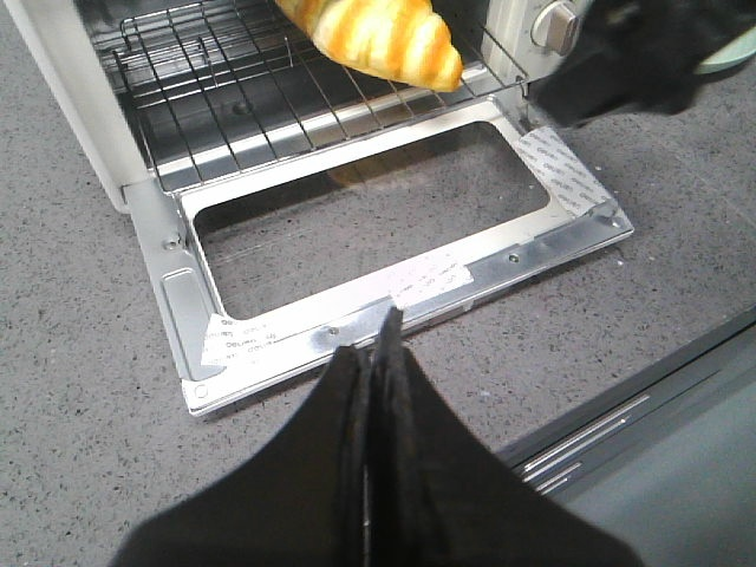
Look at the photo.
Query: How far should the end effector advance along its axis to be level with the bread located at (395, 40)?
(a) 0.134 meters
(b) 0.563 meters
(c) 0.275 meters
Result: (c)
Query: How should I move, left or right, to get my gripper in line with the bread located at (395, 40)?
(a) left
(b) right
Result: (b)
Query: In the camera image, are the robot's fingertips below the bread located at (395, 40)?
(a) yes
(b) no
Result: (a)
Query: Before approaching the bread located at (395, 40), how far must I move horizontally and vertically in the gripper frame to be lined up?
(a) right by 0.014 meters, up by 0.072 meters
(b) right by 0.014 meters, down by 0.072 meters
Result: (a)
